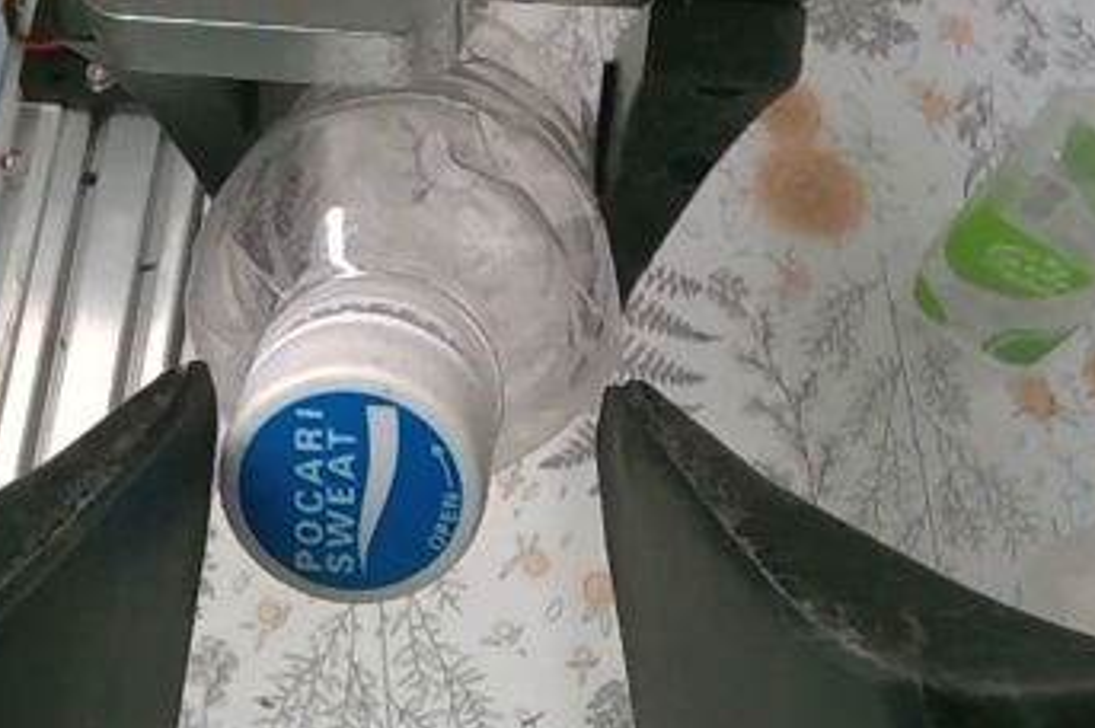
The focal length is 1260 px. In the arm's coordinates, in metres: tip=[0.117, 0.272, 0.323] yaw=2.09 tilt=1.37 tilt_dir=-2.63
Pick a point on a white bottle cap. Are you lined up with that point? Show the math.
White bottle cap: pixel (365, 426)
Going straight down, the gripper lands at: (403, 405)
Error right in the picture ≈ -0.005 m
Error up in the picture ≈ -0.009 m
Picture right, in the arm's axes = (cos(yaw), sin(yaw)) = (cos(2.09), sin(2.09)) = (-0.496, 0.868)
Picture up, in the arm's axes = (-sin(yaw), cos(yaw)) = (-0.868, -0.496)
Move = error right * picture right + error up * picture up = -0.005 * (-0.496, 0.868) + (-0.009) * (-0.868, -0.496) = (0.010, 0.000) m
Target = tip + move = (0.117, 0.272) + (0.010, 0.000) = (0.127, 0.272) m
Distance to move = sqrt(0.010^2 + 0.000^2) = 0.010 m
Lined up (within 0.02 m)? 0.010 < 0.02, so yes
